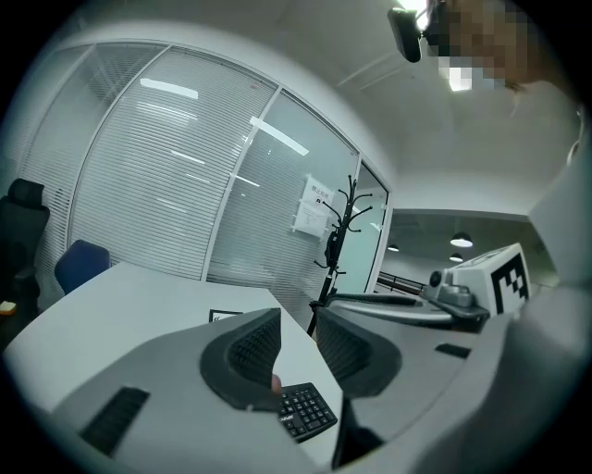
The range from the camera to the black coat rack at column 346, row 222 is 963mm.
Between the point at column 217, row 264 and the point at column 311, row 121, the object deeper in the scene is the point at column 311, row 121.
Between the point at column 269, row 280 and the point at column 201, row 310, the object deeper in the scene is the point at column 269, row 280.
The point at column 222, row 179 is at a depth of 761mm.
